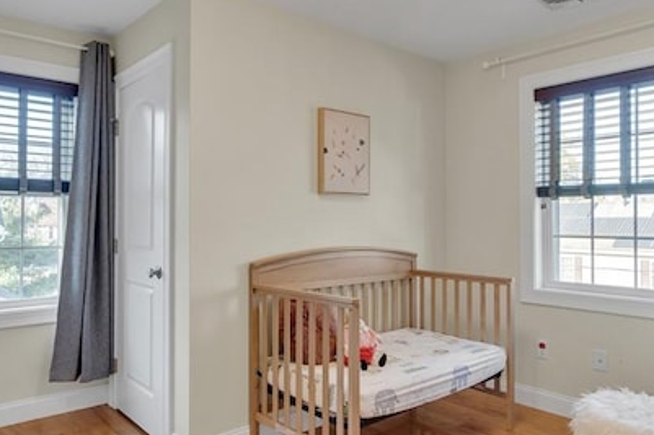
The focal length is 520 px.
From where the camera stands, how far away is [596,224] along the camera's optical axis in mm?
3144

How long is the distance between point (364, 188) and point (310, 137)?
51 cm

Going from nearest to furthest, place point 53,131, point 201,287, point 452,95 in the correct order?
1. point 201,287
2. point 53,131
3. point 452,95

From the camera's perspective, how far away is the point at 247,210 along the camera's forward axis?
258 cm

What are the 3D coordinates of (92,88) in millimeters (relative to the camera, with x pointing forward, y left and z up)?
(2912, 1361, 747)

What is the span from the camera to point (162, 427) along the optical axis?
8.39 feet

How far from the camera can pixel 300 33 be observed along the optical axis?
2.84 meters

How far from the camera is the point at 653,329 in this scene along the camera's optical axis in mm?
2859

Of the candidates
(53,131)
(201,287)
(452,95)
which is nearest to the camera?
(201,287)

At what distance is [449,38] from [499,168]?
2.96ft

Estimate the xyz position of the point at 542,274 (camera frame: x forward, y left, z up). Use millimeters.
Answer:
(3336, -1322, -349)

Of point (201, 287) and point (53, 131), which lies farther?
point (53, 131)

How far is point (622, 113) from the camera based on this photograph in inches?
118

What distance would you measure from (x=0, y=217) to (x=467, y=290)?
8.87 feet

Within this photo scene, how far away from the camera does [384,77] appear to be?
334 centimetres

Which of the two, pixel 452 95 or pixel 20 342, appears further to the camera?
pixel 452 95

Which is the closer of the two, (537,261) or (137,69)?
(137,69)

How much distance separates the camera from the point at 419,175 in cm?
361

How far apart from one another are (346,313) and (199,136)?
3.47 ft

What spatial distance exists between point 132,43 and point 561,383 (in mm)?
3181

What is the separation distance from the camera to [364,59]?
10.6ft

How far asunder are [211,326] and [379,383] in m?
0.81

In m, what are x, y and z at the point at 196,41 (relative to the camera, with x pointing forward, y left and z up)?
(2.39, 0.61, 0.83)
